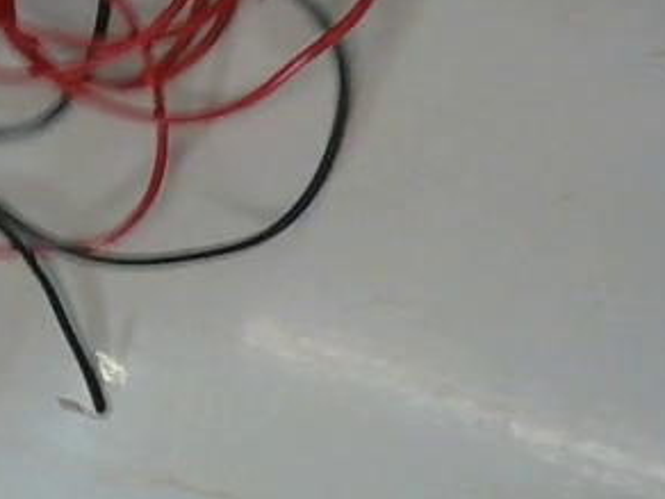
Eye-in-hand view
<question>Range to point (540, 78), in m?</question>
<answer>Its depth is about 0.208 m.</answer>
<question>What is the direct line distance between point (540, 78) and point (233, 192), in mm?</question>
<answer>~88 mm</answer>
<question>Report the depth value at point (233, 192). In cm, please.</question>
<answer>About 24.8 cm.</answer>
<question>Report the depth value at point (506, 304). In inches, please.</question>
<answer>About 8.7 in from the camera.</answer>
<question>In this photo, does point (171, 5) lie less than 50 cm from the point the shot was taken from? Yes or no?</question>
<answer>Yes.</answer>
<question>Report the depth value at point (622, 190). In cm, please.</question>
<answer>I'd estimate 20.5 cm.</answer>
